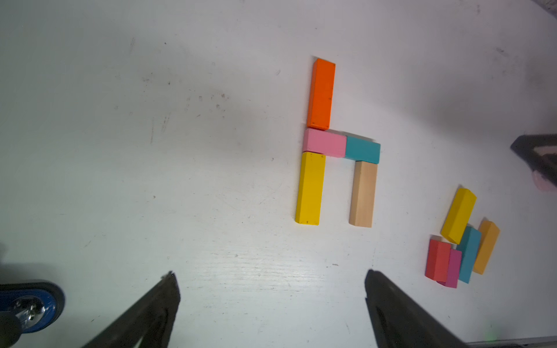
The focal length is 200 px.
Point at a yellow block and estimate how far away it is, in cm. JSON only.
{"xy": [312, 173], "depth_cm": 25.8}
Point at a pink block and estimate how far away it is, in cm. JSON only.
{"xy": [323, 143], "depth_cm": 26.2}
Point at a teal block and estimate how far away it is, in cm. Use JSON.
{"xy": [362, 150], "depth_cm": 28.0}
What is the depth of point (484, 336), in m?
0.366
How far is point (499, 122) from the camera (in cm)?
38.4
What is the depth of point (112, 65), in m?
0.212
